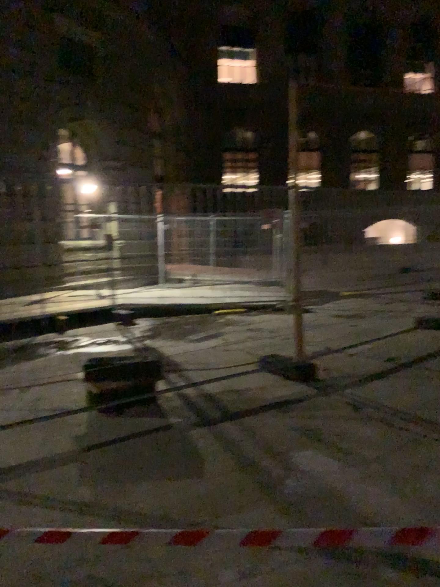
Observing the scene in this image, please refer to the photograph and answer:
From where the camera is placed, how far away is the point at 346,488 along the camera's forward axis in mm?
2816

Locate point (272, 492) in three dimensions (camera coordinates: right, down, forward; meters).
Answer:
(0.31, 1.18, 2.81)

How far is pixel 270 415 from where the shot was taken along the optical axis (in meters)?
4.04

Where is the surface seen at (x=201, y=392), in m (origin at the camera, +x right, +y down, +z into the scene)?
(-0.17, 1.01, 4.68)

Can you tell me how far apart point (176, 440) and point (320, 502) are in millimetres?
1263

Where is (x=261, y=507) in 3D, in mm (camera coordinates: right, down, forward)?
(230, 1198, 2662)

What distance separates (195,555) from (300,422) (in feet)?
6.04

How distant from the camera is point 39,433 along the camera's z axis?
379 cm

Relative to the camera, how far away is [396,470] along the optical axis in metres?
3.00

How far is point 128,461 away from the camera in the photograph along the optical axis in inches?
129

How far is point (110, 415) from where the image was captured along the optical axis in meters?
4.12

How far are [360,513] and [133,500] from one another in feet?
4.09

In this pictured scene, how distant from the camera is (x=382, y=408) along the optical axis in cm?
406

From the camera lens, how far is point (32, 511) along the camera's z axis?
105 inches

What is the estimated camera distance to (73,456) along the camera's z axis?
3.37m
